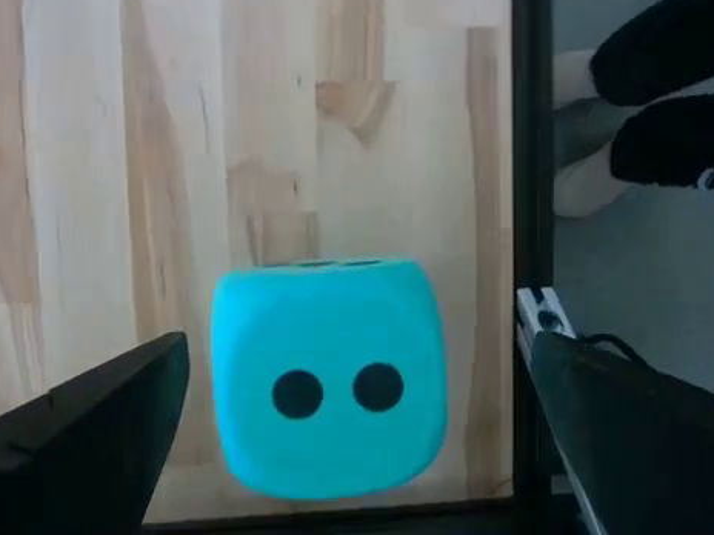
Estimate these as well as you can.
Q: How wide is the teal die, so I know how far to open the claw in m? Format: JSON
A: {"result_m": 0.076}
Q: depth of the teal die
Use m. Format: JSON
A: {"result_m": 0.161}
